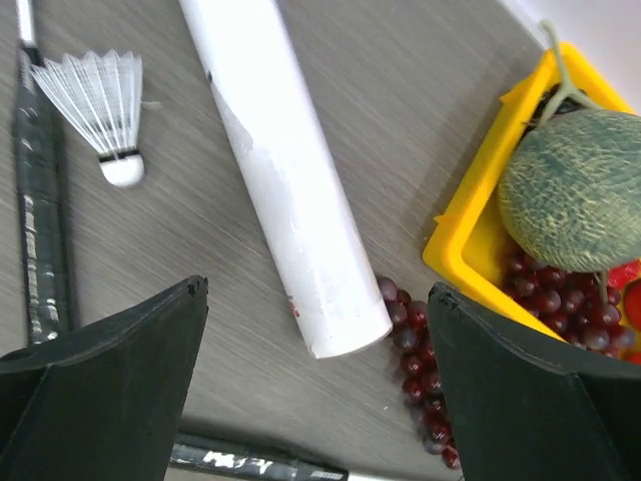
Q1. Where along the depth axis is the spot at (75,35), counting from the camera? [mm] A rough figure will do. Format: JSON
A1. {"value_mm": 270}

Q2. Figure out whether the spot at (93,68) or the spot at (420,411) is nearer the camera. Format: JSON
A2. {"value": "spot at (93,68)"}

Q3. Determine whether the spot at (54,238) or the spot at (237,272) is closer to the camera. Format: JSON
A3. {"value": "spot at (54,238)"}

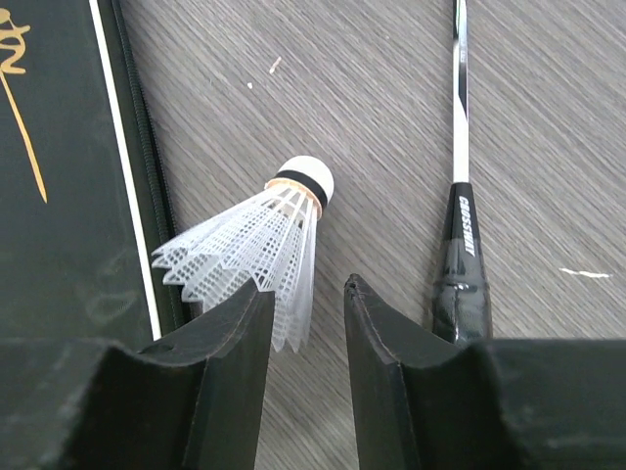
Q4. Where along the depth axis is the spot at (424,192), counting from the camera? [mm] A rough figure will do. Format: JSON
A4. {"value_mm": 187}

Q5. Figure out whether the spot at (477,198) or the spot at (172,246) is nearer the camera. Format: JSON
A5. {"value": "spot at (172,246)"}

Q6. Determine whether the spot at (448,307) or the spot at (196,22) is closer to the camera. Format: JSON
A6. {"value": "spot at (448,307)"}

